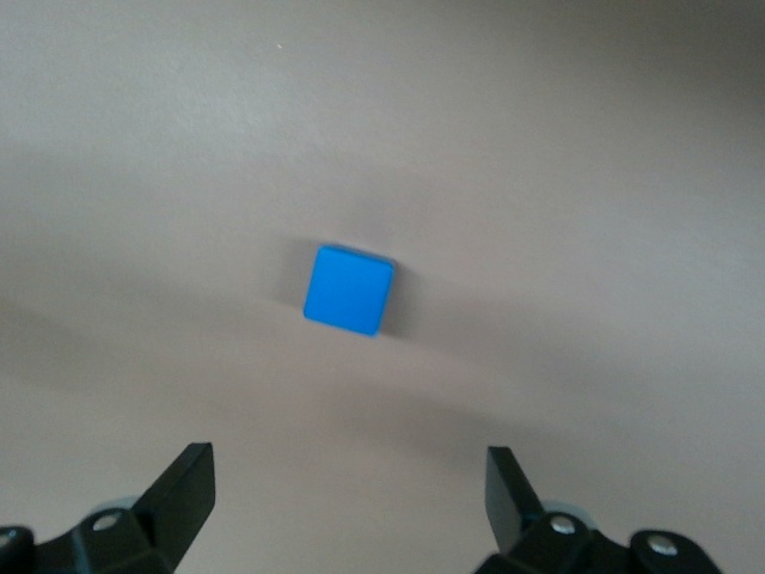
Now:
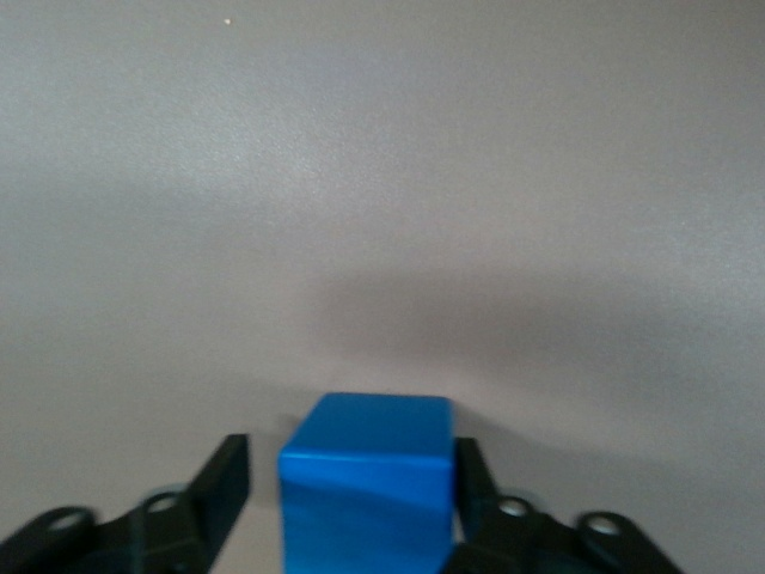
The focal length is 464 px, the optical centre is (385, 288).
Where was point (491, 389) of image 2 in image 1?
[397, 248]
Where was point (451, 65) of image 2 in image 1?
[390, 84]
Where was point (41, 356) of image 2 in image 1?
[153, 216]
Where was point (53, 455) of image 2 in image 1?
[154, 272]
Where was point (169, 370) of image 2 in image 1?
[228, 227]
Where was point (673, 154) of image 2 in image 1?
[490, 140]
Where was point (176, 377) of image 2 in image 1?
[232, 232]
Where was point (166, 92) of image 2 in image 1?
[242, 78]
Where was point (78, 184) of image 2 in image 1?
[187, 121]
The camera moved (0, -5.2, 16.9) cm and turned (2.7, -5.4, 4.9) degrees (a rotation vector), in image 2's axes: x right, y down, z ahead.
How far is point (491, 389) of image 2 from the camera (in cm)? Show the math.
Match in image 1: (397, 248)
Lens distortion: small
Without the rotation = (397, 248) rotated by (-2.7, 5.4, -4.9) degrees = (438, 267)
Disparity in y = 267 - 389 = -122 px
Pixels from centre = 267 - 288 = -21 px
Depth = (focal length · move down - pixels from centre · move ahead) / disparity = (464 · (-5.2) - (-21) · 16.9) / (-122) = (-2412.8 - (-354.9)) / (-122) = -2057.9 / (-122) = 16.9 cm
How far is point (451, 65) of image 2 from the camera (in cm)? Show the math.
Match in image 1: (390, 84)
Lens distortion: small
Without the rotation = (390, 84) rotated by (-2.7, 5.4, -4.9) degrees = (417, 107)
Disparity in y = 107 - 65 = 42 px
Pixels from centre = 107 - 288 = -181 px
Depth = (focal length · move down - pixels from centre · move ahead) / disparity = (464 · (-5.2) - (-181) · 16.9) / 42 = (-2412.8 - (-3058.9)) / 42 = 646.1 / 42 = 15.4 cm
